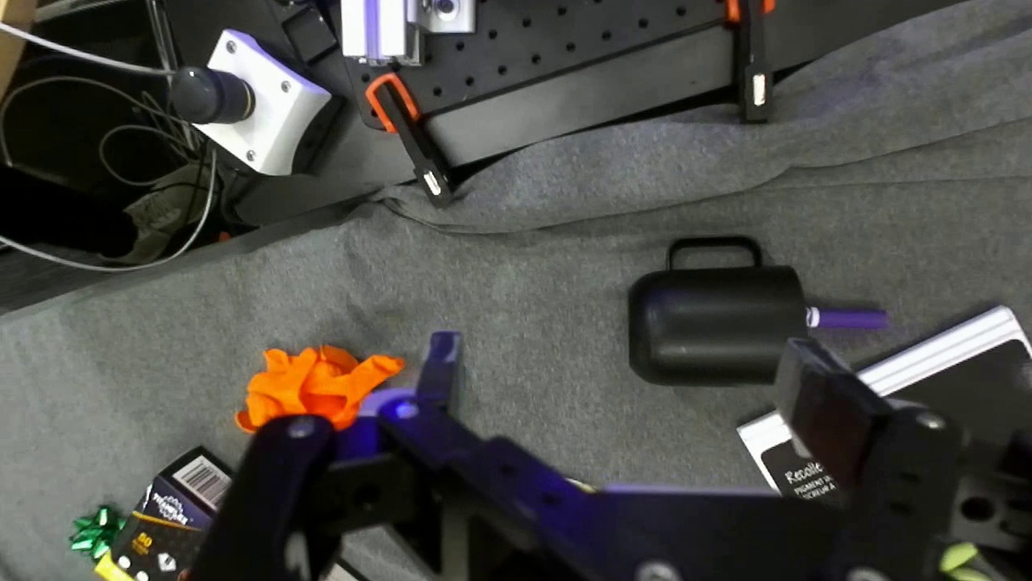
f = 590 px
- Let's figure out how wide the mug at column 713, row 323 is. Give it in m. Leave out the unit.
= 0.11
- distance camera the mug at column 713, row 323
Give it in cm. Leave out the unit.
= 38
